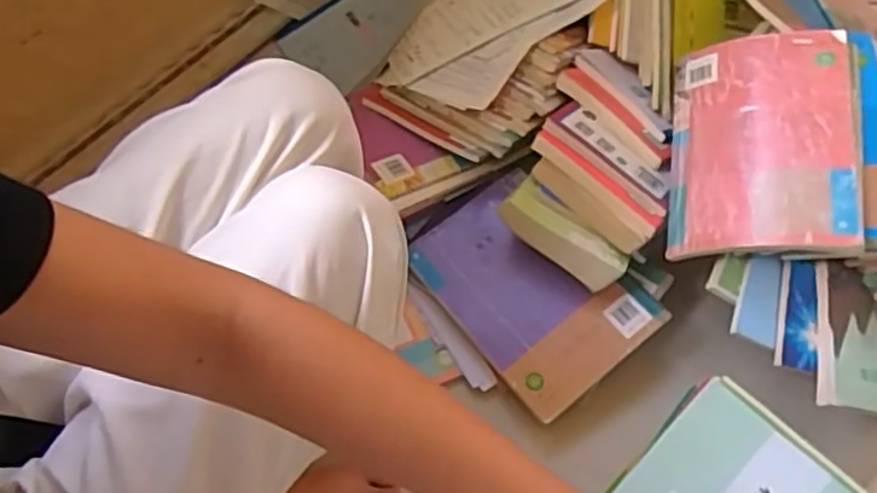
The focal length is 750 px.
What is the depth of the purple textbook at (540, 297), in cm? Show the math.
Edge pixels: (459, 207), (606, 375)
True size ≈ 25.5 cm
Size in pixels = √((606 − 459)² + (375 − 207)²) = 223 px
Distance from the camera = focal length × true size / size in pixels = 750 × 25.5 / 223 = 85.8 cm
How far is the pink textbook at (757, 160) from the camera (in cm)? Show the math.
Edge pixels: (771, 33), (771, 251)
True size ≈ 22.9 cm
Size in pixels = 251 − 33 = 218 px
Distance from the camera = focal length × true size / size in pixels = 750 × 22.9 / 218 = 78.8 cm
